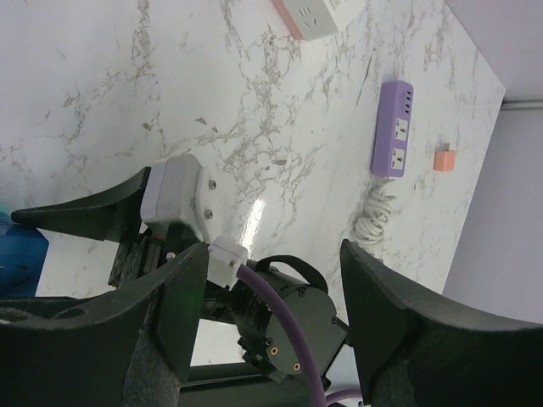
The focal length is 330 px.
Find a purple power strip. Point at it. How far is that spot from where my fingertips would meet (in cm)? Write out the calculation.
Where the fingertips would meet: at (272, 246), depth ≈ 14.9 cm
Purple power strip: at (396, 93), depth ≈ 53.9 cm
Ahead = object depth − fingertip depth = 53.9 − 14.9 = 39.0 cm
Right of the fingertips ≈ 19.8 cm
Down from the fingertips ≈ -20.0 cm
Straight-line distance = √(ahead² + right² + down²) = √(39.0² + 19.8² + (-20.0)²) = 48.1 cm
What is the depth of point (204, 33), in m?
0.37
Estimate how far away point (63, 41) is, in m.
0.29
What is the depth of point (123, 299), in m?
0.08
